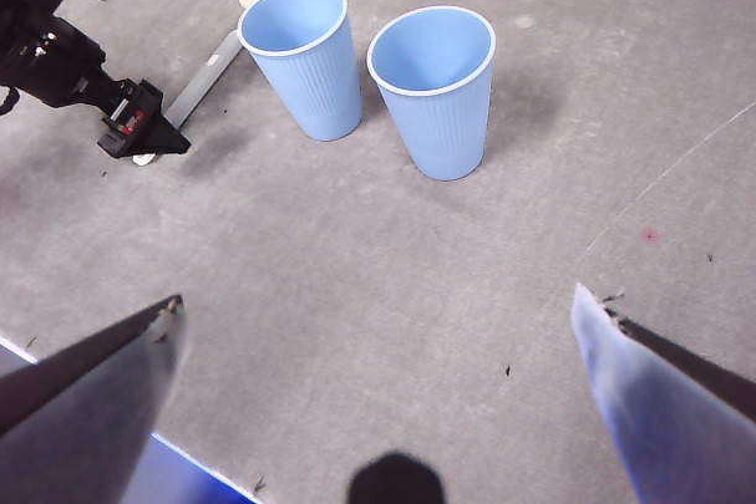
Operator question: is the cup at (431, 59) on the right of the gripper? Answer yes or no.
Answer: yes
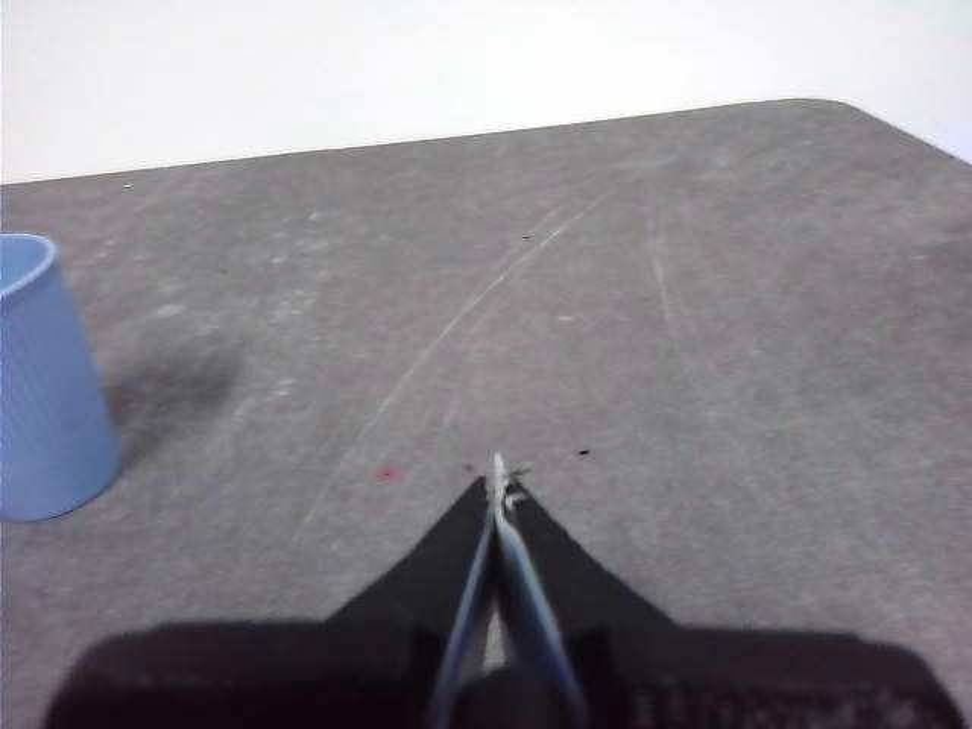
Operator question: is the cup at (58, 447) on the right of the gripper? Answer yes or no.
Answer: no
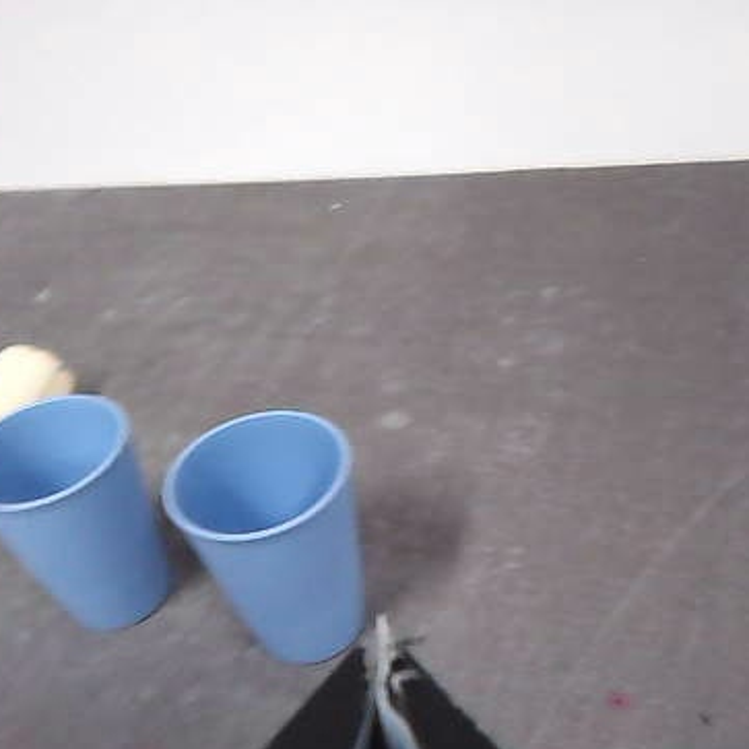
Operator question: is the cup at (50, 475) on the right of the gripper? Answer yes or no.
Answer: no
